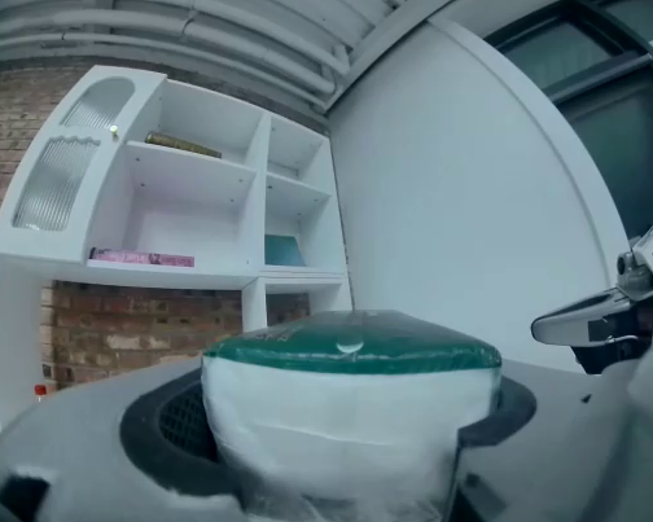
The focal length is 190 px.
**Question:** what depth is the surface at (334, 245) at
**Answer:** approximately 684 mm

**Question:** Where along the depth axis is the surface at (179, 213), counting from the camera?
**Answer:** approximately 604 mm

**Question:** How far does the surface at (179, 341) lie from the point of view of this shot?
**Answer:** approximately 559 mm

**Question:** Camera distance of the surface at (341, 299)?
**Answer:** approximately 628 mm

